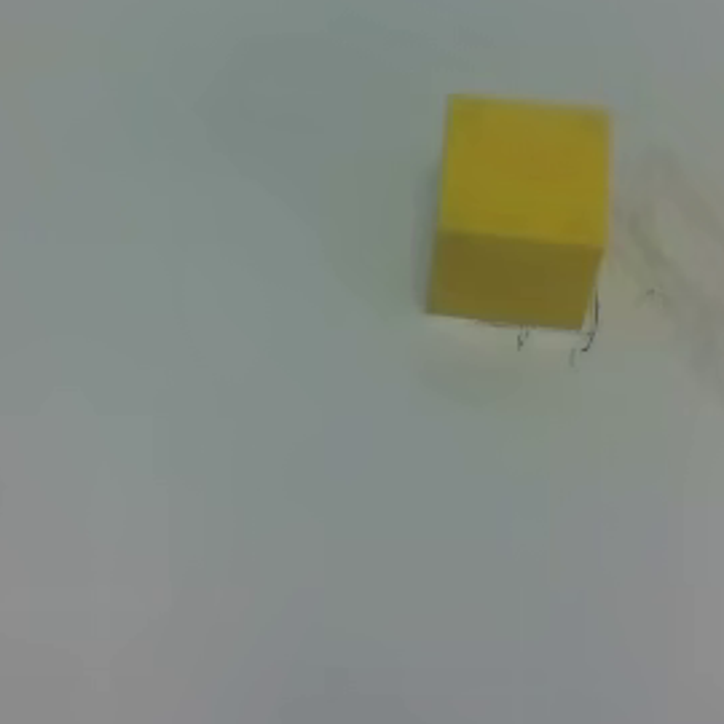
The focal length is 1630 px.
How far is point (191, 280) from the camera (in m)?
0.42
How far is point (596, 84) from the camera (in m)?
0.45
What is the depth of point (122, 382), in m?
0.40
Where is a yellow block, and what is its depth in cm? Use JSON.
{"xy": [521, 210], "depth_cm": 37.4}
